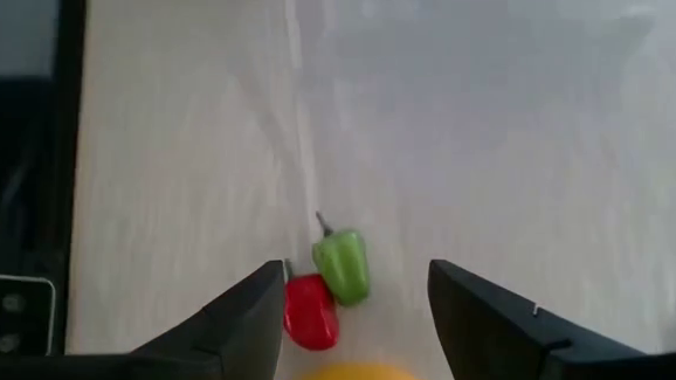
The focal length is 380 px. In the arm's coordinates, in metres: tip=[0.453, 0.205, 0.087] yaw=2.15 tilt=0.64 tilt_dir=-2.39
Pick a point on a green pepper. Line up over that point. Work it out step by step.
Green pepper: at (344, 263)
Where the gripper would land: (370, 292)
Gap right in the picture ≈ -0.011 m
Gap up in the picture ≈ 0.012 m
Picture right, in the arm's axes = (cos(yaw), sin(yaw)) = (cos(2.15), sin(2.15)) = (-0.547, 0.837)
Picture up, in the arm's axes = (-sin(yaw), cos(yaw)) = (-0.837, -0.547)
Move = gap right · picture right + gap up · picture up = -0.011 · (-0.547, 0.837) + 0.012 · (-0.837, -0.547) = (-0.004, -0.016) m
New position = tip + move = (0.453, 0.205) + (-0.004, -0.016) = (0.449, 0.189) m
Distance to move = √((-0.004)² + (-0.016)²) = 0.016 m
Lined up already (within 0.02 m)? 0.016 < 0.02, so yes
